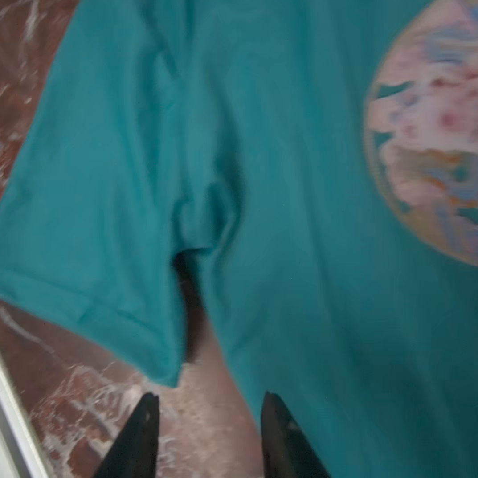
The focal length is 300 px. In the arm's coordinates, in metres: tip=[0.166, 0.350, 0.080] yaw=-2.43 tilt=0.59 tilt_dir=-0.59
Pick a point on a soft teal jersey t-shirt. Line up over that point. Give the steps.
Soft teal jersey t-shirt: pixel (370, 136)
Spot straight below the gripper: (227, 347)
Error right in the image ≈ 0.078 m
Error up in the image ≈ 0.104 m
Image right, in the arm's axes = (cos(yaw), sin(yaw)) = (cos(-2.43), sin(-2.43)) = (-0.757, -0.653)
Image up, in the arm's axes = (-sin(yaw), cos(yaw)) = (0.653, -0.757)
Move = error right × image right + error up × image up = 0.078 × (-0.757, -0.653) + 0.104 × (0.653, -0.757) = (0.009, -0.130) m
Goal = tip + move = (0.166, 0.350) + (0.009, -0.130) = (0.175, 0.220) m
Length of the move = √(0.009² + (-0.130)²) = 0.130 m
Already lined up (within 0.02 m)? 0.130 ≥ 0.02, so no
